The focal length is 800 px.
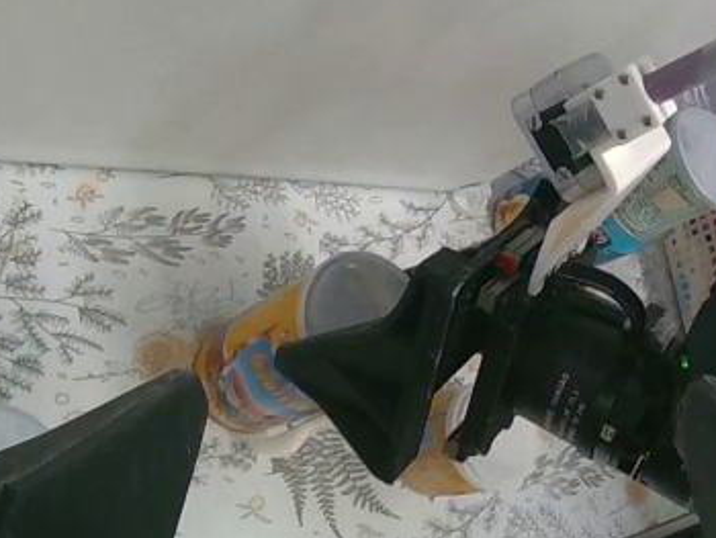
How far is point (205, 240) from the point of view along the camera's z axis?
0.49m

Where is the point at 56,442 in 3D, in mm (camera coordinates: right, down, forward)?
(-40, 24, 111)

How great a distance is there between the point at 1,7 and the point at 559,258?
0.735ft

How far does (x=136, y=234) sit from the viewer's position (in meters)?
0.47

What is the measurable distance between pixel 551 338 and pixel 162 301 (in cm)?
25.4

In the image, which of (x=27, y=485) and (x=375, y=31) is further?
(x=375, y=31)

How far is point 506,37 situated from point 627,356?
7.08 inches

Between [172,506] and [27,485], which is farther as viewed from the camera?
[172,506]

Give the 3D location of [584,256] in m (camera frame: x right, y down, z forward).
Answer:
(0.091, -0.005, 0.312)

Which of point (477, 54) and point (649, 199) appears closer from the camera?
point (477, 54)

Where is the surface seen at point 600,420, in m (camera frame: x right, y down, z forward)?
(0.086, 0.054, 0.274)

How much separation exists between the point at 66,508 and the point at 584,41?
1.171 feet

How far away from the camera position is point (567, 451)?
589 millimetres

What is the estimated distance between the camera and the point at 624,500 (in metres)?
0.60

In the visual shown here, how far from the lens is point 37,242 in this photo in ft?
1.44

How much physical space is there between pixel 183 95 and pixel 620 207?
288 millimetres

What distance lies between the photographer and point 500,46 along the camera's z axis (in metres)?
0.39

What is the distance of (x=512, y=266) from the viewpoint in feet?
0.91

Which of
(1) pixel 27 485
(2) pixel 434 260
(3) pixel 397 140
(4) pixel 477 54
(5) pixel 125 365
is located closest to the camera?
(1) pixel 27 485

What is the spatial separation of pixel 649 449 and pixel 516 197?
35.5 centimetres

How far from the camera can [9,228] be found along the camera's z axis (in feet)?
1.43

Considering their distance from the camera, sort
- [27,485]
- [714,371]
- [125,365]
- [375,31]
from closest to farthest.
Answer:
[27,485] < [714,371] < [375,31] < [125,365]

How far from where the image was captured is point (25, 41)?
1.094 ft
